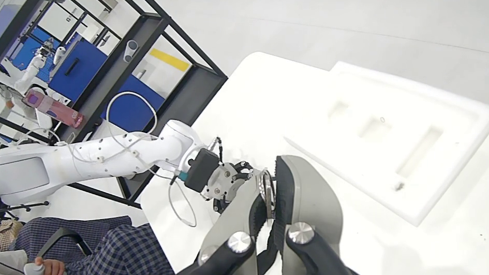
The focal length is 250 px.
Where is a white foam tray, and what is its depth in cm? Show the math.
Location: (400, 139)
Endpoints: (353, 185), (419, 83)
Size in the image = √((419 - 353)² + (185 - 83)²) = 121 px
Real size ≈ 21.0 cm
Depth = focal length × real size / size in the image = 250 × 21.0 / 121 = 43.4 cm
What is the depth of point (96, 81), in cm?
113.8
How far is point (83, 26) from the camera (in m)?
3.75
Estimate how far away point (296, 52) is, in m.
1.57
